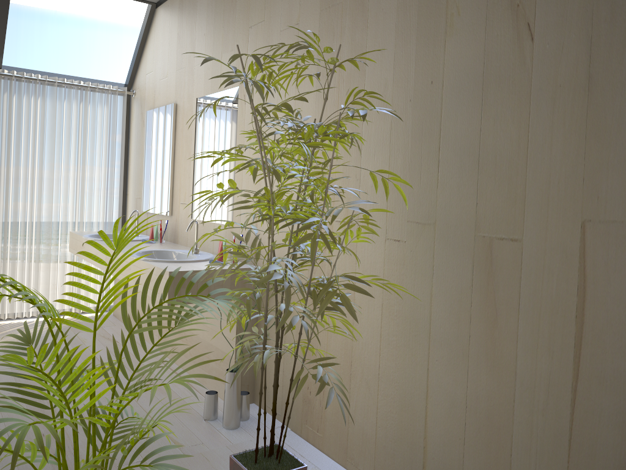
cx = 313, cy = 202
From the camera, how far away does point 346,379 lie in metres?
2.41

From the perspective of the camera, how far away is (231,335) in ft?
9.95

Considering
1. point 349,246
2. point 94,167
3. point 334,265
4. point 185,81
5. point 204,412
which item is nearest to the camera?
point 334,265

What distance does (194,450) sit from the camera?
98.2 inches

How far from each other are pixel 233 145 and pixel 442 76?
169 centimetres

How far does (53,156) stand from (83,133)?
34cm

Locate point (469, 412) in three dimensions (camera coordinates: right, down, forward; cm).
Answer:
(54, 72, 186)

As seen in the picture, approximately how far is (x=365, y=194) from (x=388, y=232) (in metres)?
0.21

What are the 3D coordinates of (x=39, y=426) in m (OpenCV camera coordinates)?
(-1.35, 1.10, 2.66)

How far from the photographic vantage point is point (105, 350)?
390 centimetres

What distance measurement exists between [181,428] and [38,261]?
2.64 metres

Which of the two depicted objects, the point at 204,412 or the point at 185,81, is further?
the point at 185,81

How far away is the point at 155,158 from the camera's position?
447cm

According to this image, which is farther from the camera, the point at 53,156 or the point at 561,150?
the point at 53,156

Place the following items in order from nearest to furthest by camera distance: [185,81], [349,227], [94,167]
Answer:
1. [349,227]
2. [185,81]
3. [94,167]

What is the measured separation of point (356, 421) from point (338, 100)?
1.43 meters

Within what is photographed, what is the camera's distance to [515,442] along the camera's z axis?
1715 millimetres

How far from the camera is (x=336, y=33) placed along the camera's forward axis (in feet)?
8.33

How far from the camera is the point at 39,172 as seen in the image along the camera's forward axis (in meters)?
4.66

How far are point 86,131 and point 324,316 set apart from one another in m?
3.62

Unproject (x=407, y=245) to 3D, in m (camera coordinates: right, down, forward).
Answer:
(0.37, 0.17, 2.13)

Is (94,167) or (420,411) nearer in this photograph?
(420,411)

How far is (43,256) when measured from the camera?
4.71m
